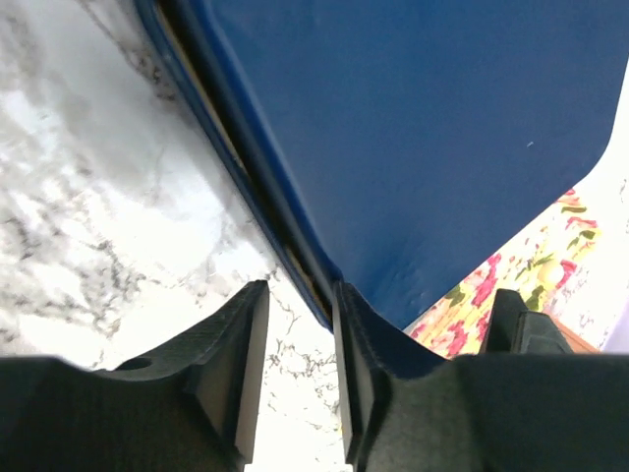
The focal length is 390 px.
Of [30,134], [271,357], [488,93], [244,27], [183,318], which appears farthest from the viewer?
[271,357]

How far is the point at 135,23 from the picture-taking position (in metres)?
0.135

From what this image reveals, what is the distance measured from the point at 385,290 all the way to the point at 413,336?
19.7 centimetres

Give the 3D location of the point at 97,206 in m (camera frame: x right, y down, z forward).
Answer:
(-0.093, -0.014, 0.162)

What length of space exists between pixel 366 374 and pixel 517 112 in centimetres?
15.5

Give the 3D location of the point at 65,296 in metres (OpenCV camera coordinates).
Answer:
(-0.116, 0.026, 0.176)

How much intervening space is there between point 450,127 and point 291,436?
11.98 inches

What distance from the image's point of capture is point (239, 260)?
0.213m

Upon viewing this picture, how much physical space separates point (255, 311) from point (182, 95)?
0.097 meters

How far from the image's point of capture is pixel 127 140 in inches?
6.06

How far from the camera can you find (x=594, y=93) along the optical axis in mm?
188

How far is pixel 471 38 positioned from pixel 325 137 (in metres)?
0.069

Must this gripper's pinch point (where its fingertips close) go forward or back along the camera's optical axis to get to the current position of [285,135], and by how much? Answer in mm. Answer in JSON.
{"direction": "back", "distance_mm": 20}

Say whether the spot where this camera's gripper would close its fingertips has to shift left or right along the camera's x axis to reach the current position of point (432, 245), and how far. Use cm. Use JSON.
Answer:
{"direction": "right", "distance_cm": 6.0}

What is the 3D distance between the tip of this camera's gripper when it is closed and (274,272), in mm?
84

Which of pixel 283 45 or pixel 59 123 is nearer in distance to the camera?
pixel 283 45

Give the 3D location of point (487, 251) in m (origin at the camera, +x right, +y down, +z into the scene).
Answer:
(0.091, 0.006, 0.204)

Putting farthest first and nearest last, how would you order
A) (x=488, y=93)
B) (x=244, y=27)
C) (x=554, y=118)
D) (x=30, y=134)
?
(x=554, y=118)
(x=488, y=93)
(x=30, y=134)
(x=244, y=27)

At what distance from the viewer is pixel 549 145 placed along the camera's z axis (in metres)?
0.191

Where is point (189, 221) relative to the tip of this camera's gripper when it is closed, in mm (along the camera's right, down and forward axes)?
(-55, -28, 37)

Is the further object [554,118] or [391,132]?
[554,118]

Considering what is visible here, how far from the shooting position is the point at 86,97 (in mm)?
140

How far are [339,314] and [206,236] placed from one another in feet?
0.340

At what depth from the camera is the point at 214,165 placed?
0.178 metres

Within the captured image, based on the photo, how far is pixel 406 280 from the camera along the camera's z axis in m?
0.179

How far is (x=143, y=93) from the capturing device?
0.487 ft

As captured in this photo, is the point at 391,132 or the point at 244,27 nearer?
the point at 244,27
